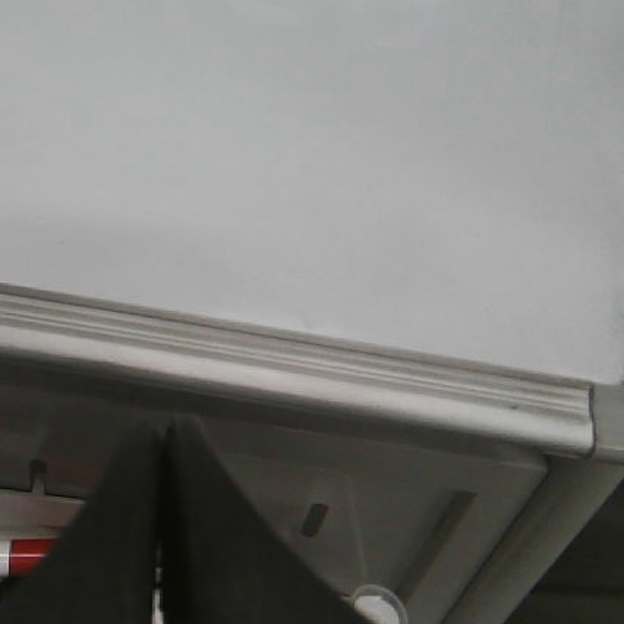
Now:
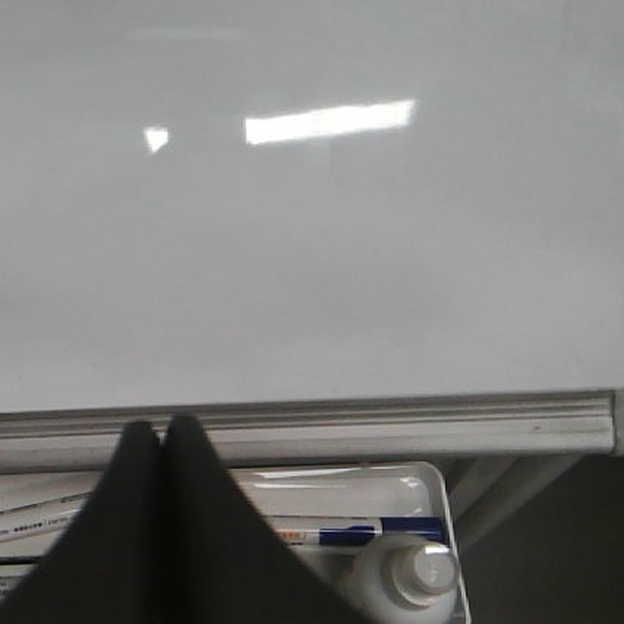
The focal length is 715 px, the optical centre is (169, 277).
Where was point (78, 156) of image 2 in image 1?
[107, 31]
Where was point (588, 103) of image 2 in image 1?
[578, 91]
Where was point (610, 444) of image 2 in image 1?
[588, 441]
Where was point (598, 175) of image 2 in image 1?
[584, 157]
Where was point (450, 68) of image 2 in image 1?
[461, 33]
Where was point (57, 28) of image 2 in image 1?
out of view
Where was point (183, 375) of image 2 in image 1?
[154, 274]
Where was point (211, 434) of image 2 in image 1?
[168, 346]
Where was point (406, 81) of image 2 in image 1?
[421, 36]
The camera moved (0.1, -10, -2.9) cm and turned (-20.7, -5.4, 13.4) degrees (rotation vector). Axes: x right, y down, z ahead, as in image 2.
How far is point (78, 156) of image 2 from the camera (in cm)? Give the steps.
Same point in image 1: (107, 31)
Lens distortion: small
Without the rotation = (107, 31) rotated by (20.7, 5.4, -13.4) degrees = (67, -290)
Parallax in y = -290 - 156 = -446 px
Pixels from centre = -290 - 277 = -567 px
Depth = (focal length · move down - pixels from centre · move ahead) / parallax = (715 · (-10) - (-567) · (-2.9)) / (-446) = (-7150 - 1644.3) / (-446) = -8794.3 / (-446) = 19.7 cm
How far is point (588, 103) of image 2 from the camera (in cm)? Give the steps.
Same point in image 1: (578, 91)
Lens distortion: small
Without the rotation = (578, 91) rotated by (20.7, 5.4, -13.4) degrees = (673, -391)
Parallax in y = -391 - 103 = -494 px
Pixels from centre = -391 - 277 = -668 px
Depth = (focal length · move down - pixels from centre · move ahead) / parallax = (715 · (-10) - (-668) · (-2.9)) / (-494) = (-7150 - 1937.2) / (-494) = -9087.2 / (-494) = 18.4 cm
